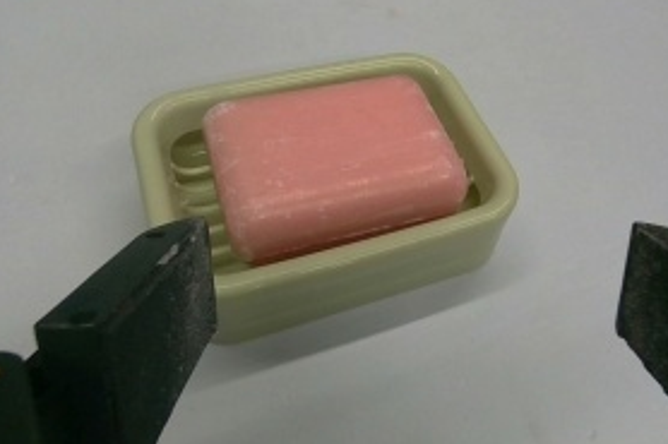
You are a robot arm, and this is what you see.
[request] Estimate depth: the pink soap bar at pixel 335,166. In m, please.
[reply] approximately 0.160 meters
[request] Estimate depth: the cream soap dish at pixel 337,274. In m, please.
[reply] approximately 0.160 meters
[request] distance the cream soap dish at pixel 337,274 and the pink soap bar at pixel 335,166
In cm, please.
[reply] approximately 3.3 centimeters
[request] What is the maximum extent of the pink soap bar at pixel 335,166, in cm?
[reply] approximately 7.5 centimeters
